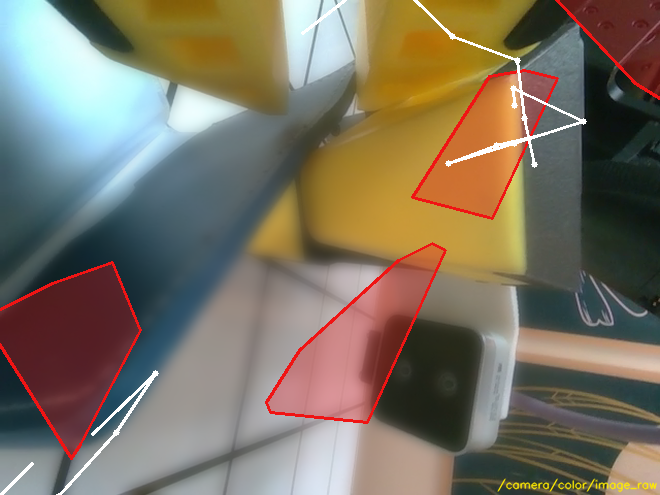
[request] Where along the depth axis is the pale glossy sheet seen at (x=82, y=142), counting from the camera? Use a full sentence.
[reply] The camera's distance to the pale glossy sheet seen at (x=82, y=142) comes out to 11.2 cm.
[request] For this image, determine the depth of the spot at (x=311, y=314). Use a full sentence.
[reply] The depth of the spot at (x=311, y=314) is 29.4 cm.
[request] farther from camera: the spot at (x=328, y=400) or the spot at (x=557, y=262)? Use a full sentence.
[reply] Comparing the spot at (x=328, y=400) with the spot at (x=557, y=262), the object at greater depth is the spot at (x=328, y=400).
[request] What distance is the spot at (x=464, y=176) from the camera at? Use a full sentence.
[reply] The estimated depth of the spot at (x=464, y=176) from the camera is 6.8 cm.
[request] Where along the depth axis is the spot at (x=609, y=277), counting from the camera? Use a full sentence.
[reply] Seen from the camera, the spot at (x=609, y=277) lies at a depth of 17.3 cm.
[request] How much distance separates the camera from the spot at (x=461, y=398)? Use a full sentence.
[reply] The camera sees the spot at (x=461, y=398) at a depth of 13.5 cm.
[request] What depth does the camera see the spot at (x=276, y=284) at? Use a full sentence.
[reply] The depth of the spot at (x=276, y=284) is 23.7 cm.
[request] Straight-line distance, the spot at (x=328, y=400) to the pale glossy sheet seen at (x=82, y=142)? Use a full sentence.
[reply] In the real scene, the spot at (x=328, y=400) and the pale glossy sheet seen at (x=82, y=142) are separated by 29.7 cm, point to point.
